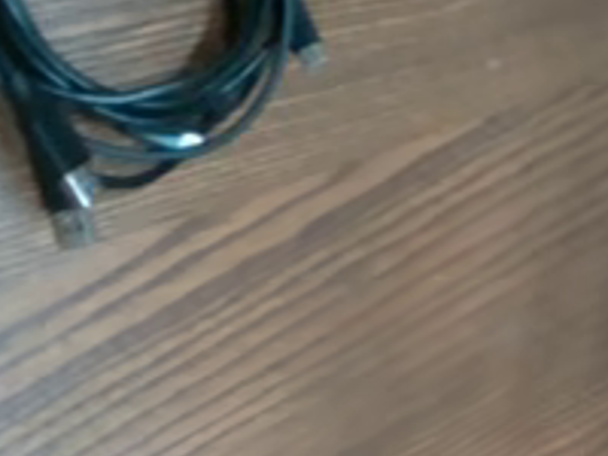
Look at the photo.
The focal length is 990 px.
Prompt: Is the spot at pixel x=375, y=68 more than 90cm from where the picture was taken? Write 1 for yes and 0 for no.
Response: 0

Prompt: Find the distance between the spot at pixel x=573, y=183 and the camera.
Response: Maybe 48.3cm.

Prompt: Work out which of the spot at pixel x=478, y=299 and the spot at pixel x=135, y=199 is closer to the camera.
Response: The spot at pixel x=135, y=199 is nearer the lens.

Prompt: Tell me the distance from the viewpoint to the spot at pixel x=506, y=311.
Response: The depth is 46.0cm.

